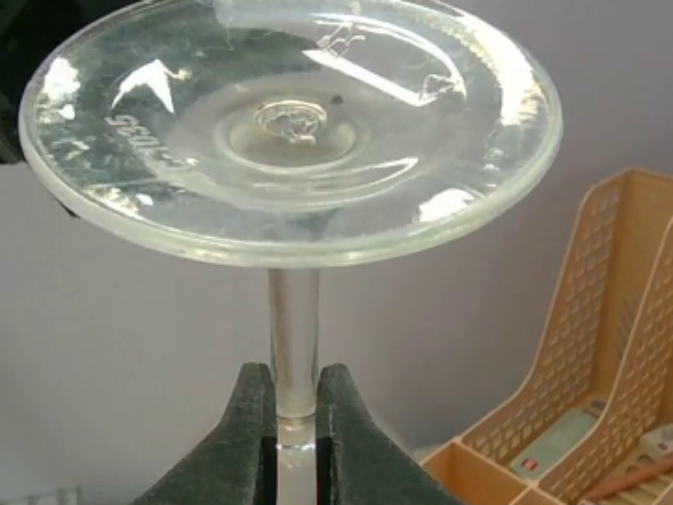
[request] What distance is pixel (297, 394) from the camera at? No need to be exact.
[reply] 5 in.
[request] Could you estimate how far pixel (90, 252) is from the camera? No need to be exact.
[reply] 25 in.
[request] how far pixel (636, 64) from pixel (56, 263)
No need to be exact.
[reply] 22 in.
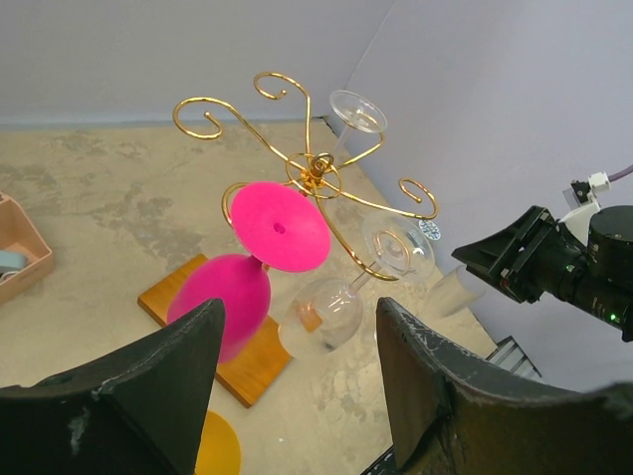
[request] What distance is pixel (266, 412) from the camera at? No need to be exact.
[reply] 21 in.
[request] Could you estimate how far pixel (14, 195) is from the camera? No need to be exact.
[reply] 22 in.
[request] how far pixel (14, 195) from pixel (266, 412)
No need to be exact.
[reply] 18 in.
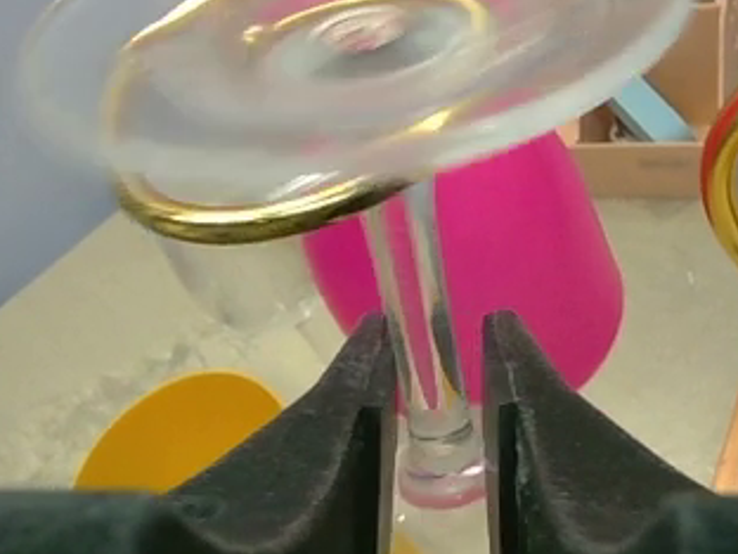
[request] What distance is pixel (557, 488) from the camera at? No need to be exact.
[reply] 3 in.
[request] Could you estimate how far pixel (318, 349) is from the camera? No need to be exact.
[reply] 22 in.
